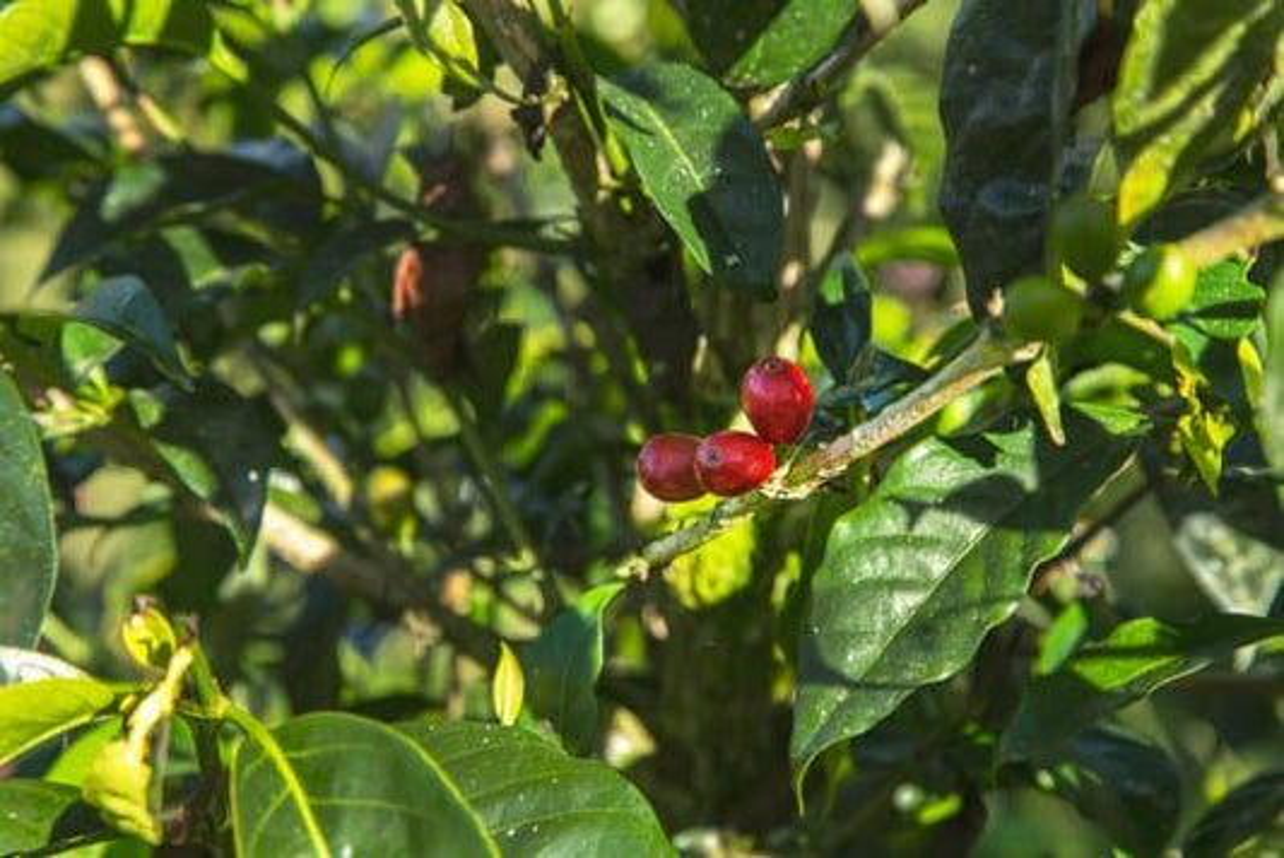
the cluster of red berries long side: 3.4cm.
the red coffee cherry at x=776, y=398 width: 1.2cm.
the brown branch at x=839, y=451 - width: 0.5cm.
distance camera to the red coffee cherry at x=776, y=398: 47.4cm.
